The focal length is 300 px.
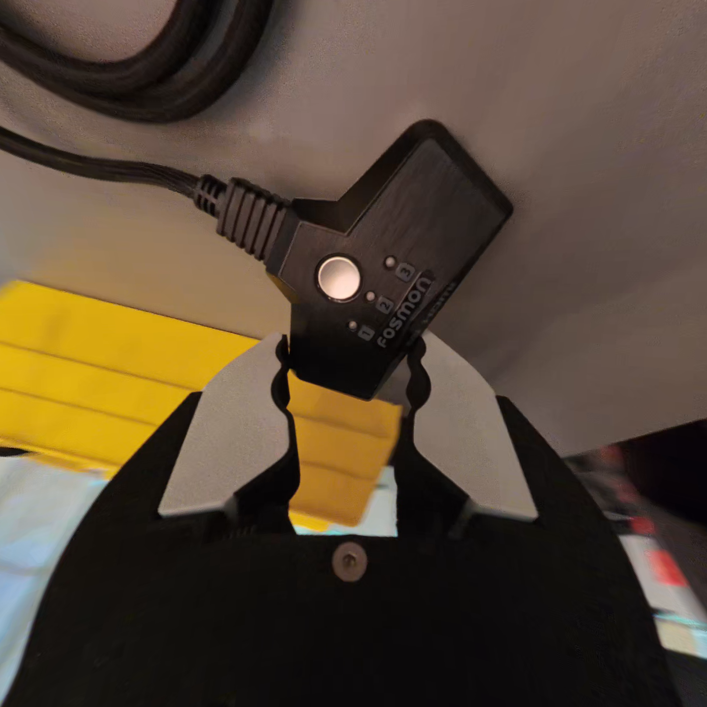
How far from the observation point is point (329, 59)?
0.271 feet

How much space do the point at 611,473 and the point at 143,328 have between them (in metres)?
0.522

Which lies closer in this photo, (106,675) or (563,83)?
(106,675)

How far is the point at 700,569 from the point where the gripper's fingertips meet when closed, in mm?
484

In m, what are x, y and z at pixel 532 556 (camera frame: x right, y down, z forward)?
(0.033, 0.037, 0.054)

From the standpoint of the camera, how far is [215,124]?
0.102 metres

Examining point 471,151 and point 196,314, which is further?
point 196,314

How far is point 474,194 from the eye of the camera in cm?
8.6

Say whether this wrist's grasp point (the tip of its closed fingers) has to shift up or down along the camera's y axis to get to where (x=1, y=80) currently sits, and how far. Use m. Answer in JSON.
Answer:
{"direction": "up", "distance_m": 0.087}

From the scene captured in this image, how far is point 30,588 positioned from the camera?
6.741 ft

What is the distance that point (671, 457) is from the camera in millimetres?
355

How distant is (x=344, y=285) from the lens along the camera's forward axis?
0.100m

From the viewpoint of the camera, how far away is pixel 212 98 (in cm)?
9.1

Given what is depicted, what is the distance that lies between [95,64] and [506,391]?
0.806 ft

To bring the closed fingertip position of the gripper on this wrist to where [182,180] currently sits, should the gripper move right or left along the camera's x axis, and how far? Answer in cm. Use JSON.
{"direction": "left", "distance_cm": 5.8}

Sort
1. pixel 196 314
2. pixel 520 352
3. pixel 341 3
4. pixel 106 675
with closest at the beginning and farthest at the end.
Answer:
pixel 106 675 → pixel 341 3 → pixel 520 352 → pixel 196 314

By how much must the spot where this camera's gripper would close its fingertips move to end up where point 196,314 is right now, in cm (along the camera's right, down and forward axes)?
(-10.6, -1.8, 5.9)

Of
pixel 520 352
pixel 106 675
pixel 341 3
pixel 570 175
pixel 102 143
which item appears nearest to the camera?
pixel 106 675

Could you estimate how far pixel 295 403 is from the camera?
187 mm

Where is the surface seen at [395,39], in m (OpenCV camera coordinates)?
(0.011, -0.081, 0.077)

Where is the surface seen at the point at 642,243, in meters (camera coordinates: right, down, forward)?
(0.104, -0.040, 0.107)

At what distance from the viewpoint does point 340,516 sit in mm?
154

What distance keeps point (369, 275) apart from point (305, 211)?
0.092 feet

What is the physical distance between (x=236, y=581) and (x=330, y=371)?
8.4 centimetres

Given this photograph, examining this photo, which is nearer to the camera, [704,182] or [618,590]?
[618,590]

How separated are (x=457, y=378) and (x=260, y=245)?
79 millimetres

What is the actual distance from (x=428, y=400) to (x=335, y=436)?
0.103 metres
